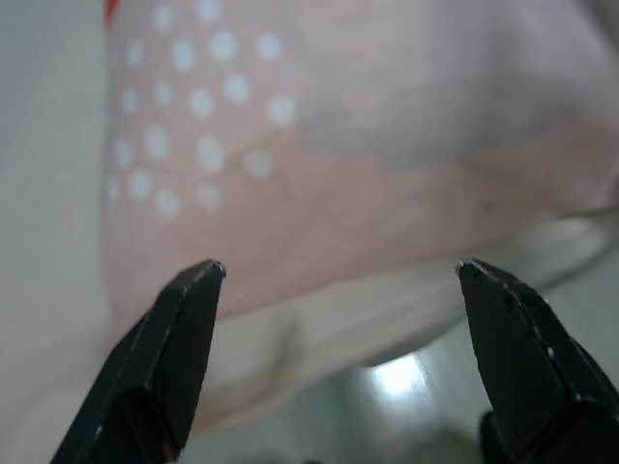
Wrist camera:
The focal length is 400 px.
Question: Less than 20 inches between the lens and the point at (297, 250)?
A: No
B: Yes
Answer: B: Yes

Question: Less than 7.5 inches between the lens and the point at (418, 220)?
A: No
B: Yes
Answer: A: No

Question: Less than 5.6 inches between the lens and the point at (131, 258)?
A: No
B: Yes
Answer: A: No

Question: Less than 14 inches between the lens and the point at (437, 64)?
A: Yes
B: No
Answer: A: Yes

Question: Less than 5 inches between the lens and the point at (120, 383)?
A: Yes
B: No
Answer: A: Yes

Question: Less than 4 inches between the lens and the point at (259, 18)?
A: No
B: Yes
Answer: A: No

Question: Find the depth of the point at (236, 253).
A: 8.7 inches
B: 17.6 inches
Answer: A: 8.7 inches

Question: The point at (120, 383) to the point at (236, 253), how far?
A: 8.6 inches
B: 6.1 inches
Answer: B: 6.1 inches

